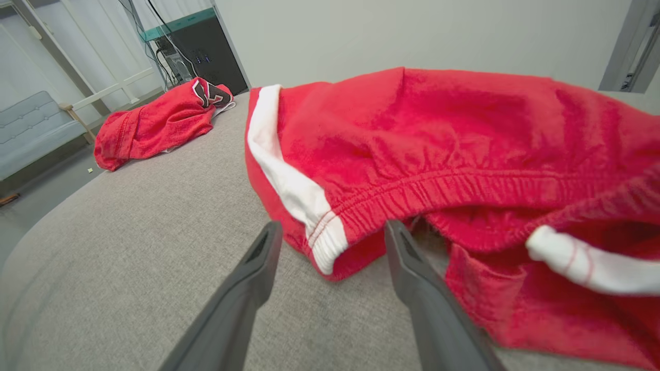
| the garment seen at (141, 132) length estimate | 0.211 m |
